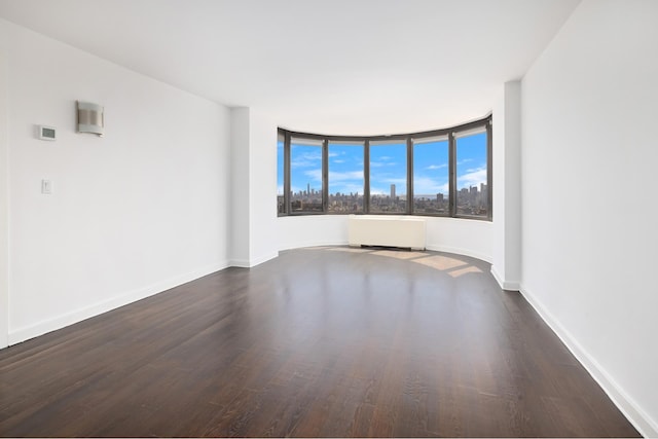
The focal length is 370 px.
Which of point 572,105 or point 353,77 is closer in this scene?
point 572,105

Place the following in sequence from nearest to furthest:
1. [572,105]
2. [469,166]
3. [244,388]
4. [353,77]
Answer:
1. [244,388]
2. [572,105]
3. [353,77]
4. [469,166]

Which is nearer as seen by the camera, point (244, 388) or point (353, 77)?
point (244, 388)

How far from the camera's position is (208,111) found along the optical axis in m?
5.25

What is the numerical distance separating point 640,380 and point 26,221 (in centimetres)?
424

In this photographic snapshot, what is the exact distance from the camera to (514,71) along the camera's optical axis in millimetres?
3998

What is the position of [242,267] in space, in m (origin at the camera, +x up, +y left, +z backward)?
(-0.76, 1.37, -5.76)

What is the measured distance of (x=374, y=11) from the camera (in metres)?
2.70

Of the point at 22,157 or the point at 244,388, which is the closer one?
the point at 244,388

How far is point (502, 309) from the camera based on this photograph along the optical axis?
3.65 m

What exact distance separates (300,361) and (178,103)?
3671 millimetres

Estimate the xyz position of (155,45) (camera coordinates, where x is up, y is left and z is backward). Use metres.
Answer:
(1.57, 1.57, -3.31)

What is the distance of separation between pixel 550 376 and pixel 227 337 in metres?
2.30

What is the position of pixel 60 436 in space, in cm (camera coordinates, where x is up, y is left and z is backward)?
(-102, 127, -173)

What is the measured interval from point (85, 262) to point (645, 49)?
438 centimetres

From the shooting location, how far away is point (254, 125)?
5871 millimetres

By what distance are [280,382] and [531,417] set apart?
137 centimetres

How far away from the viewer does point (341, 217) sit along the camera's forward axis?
27.6 feet

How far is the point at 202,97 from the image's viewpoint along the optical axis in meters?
5.07

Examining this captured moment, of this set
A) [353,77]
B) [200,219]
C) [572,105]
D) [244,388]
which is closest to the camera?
[244,388]

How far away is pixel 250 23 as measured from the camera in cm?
289

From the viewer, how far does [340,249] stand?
7719mm

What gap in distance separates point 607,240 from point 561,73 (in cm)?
152
